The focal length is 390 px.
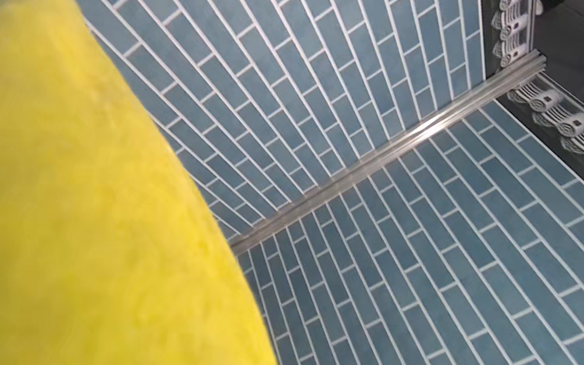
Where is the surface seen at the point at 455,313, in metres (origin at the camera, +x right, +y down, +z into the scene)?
(0.307, 0.235, 0.802)

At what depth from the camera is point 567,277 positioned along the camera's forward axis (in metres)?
0.755

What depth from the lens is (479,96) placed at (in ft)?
3.148

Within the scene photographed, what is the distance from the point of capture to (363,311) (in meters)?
0.876

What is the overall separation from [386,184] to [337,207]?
0.130 meters

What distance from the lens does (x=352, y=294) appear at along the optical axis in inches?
35.39

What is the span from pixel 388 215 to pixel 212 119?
46.0 cm

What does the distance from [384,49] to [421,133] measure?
268 mm

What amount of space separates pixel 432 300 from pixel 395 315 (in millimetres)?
79

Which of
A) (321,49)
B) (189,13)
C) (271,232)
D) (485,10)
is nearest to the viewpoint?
(189,13)

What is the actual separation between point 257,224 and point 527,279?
60.3cm

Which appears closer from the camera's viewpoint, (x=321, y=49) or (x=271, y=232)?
(x=321, y=49)

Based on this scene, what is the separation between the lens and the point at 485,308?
2.573 ft

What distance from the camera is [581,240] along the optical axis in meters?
0.770

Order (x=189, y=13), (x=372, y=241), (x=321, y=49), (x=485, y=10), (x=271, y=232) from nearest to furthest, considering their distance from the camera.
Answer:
(x=189, y=13)
(x=321, y=49)
(x=485, y=10)
(x=372, y=241)
(x=271, y=232)

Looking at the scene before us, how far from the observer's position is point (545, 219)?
807 millimetres

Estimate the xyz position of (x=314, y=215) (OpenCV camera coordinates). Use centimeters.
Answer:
(5.2, 8.1, 102.3)

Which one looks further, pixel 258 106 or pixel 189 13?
pixel 258 106

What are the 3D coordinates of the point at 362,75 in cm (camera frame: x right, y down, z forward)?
(14.1, -20.6, 82.3)

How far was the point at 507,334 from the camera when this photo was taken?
75.5 cm

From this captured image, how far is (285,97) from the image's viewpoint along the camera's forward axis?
2.604 ft

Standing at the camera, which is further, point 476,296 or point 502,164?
point 502,164

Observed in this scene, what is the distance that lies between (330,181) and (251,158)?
0.790 feet
